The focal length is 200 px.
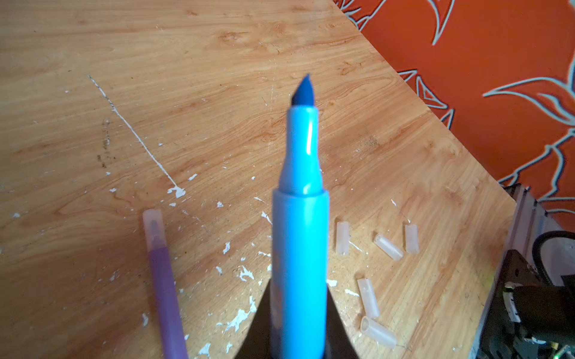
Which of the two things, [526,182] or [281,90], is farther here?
[526,182]

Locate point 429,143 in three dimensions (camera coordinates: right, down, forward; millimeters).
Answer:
(284, -55, 418)

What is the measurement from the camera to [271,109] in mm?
313

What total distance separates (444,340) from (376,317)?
0.105m

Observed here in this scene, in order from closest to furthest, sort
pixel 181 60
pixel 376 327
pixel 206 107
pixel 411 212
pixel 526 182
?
pixel 376 327
pixel 206 107
pixel 181 60
pixel 411 212
pixel 526 182

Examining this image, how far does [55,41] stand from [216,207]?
0.273 m

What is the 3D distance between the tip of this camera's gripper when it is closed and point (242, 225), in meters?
0.143

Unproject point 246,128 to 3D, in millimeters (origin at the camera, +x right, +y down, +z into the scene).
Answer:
(-64, -57, 282)

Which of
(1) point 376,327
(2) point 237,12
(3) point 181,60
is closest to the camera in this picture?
(1) point 376,327

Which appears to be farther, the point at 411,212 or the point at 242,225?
the point at 411,212

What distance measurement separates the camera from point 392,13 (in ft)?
1.745

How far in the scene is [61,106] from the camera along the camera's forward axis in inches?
8.46

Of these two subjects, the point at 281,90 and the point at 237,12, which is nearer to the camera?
the point at 281,90

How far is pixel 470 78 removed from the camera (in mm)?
470

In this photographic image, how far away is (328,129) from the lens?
336mm

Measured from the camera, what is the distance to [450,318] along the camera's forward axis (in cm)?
26.2

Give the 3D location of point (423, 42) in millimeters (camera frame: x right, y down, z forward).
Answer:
(329, -304, 507)

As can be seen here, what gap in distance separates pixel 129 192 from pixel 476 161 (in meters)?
0.623

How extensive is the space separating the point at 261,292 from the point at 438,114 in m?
0.604

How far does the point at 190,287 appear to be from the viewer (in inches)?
7.39

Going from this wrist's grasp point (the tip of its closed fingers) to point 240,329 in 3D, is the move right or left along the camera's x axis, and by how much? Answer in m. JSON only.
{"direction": "left", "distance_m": 0.047}

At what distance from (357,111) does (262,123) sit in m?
0.191

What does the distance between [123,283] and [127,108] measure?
180mm

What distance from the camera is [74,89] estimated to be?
8.92 inches

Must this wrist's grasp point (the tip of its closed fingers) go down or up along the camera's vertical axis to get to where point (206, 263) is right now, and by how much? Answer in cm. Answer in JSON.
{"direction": "down", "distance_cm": 3.3}

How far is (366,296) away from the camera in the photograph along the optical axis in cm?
23.1

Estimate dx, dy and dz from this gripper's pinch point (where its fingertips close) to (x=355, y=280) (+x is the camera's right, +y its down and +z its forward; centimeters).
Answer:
(7.6, 7.0, 14.8)
